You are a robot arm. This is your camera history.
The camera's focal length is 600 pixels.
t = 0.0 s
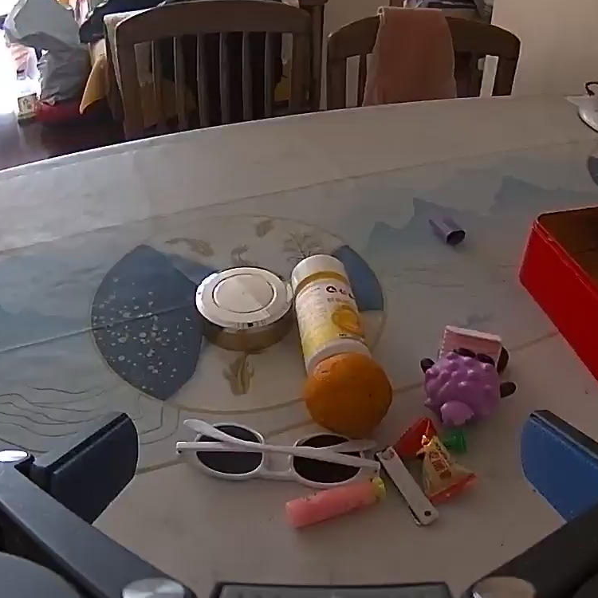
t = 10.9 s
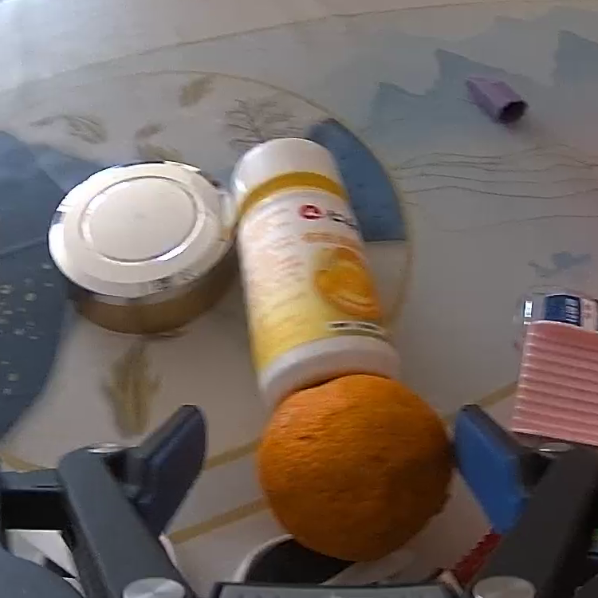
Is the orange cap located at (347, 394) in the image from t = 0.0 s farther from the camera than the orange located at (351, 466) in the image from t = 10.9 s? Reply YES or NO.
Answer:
YES
